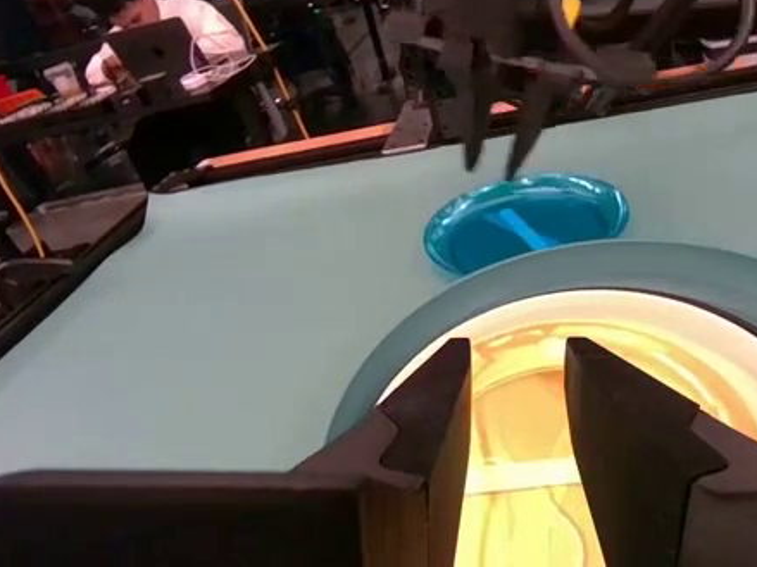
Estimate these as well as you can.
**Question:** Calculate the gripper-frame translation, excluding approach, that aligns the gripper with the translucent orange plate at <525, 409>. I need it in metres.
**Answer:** 0.017 m to the right and 0.091 m down in the gripper's frame.

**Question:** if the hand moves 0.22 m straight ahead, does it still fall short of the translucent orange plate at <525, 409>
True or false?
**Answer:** False

